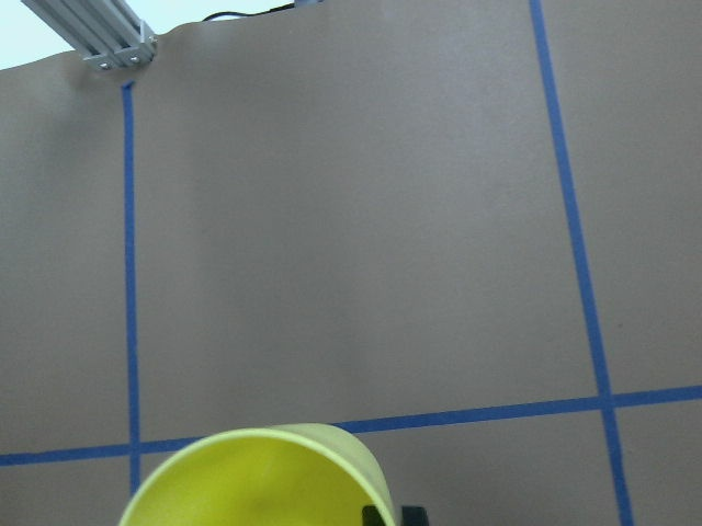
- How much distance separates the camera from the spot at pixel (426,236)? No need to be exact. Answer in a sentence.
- Measured from the camera, the spot at pixel (426,236) is 44cm away.
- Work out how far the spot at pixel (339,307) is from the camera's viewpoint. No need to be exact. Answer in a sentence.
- From the viewpoint of this photo, the spot at pixel (339,307) is 44cm away.
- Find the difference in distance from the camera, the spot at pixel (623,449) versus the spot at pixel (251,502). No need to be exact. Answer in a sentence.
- Compared with the spot at pixel (251,502), the spot at pixel (623,449) is farther from the lens by 22cm.
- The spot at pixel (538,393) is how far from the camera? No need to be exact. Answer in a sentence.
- Relative to the camera, the spot at pixel (538,393) sits at a depth of 40cm.
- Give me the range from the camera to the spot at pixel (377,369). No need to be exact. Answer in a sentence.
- The camera is separated from the spot at pixel (377,369) by 42cm.
